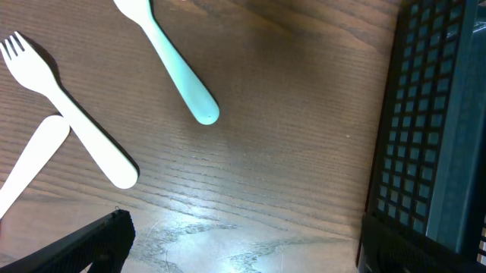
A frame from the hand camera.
Prompt: sideways move needed to align with the white handle at (51,133)?
Response: left by 6.5 in

Prompt: sideways move needed to align with the white fork at (27,67)?
Response: left by 7.0 in

Prompt: sideways move needed to align with the pale blue handle at (201,103)?
Response: left by 1.5 in

Prompt: If the end effector travels 10 in straight along where it's pointed, does it stop short of the white fork at (27,67)?
Response: nope

